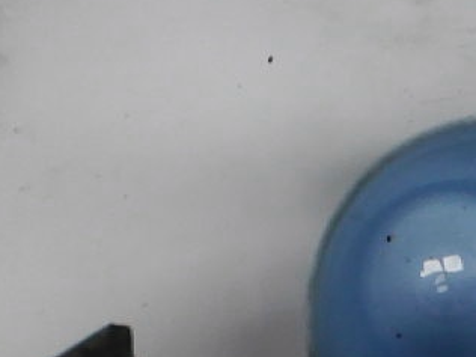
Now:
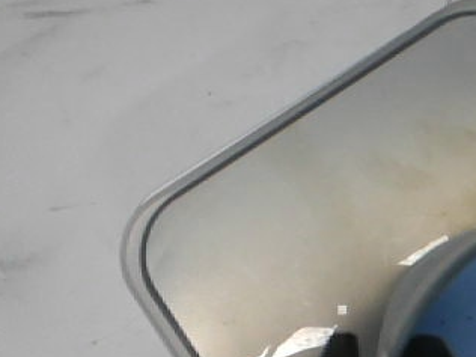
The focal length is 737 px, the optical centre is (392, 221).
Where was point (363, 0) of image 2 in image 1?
out of view
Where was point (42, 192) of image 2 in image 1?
out of view
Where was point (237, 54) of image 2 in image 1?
out of view
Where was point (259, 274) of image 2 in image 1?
out of view
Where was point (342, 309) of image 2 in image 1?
out of view
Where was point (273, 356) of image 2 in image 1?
out of view
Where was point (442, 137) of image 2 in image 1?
out of view
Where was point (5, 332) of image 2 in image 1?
out of view
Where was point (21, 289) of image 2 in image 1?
out of view
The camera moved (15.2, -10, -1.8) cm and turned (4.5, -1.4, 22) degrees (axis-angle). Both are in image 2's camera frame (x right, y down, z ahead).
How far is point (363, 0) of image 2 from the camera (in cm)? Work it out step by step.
Match in image 1: out of view, so can't triangulate
Depth ≈ 26.0 cm
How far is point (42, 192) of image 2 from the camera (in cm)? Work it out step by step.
Match in image 1: out of view, so can't triangulate
Depth ≈ 25.1 cm
